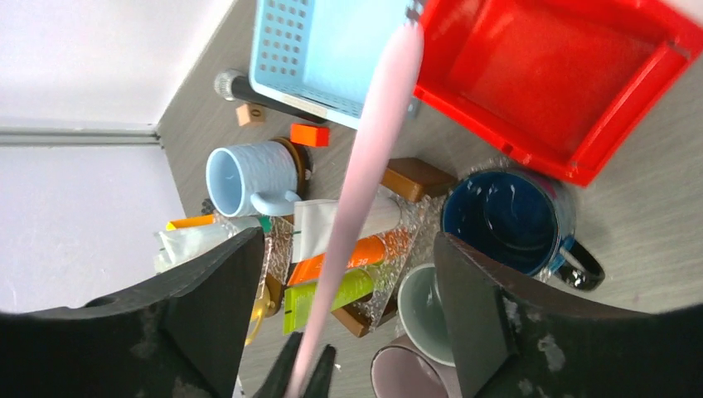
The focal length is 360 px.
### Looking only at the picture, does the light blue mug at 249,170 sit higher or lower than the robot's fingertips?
Higher

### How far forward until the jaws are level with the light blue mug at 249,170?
Approximately 22.9 cm

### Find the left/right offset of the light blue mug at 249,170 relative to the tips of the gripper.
12.6 cm left

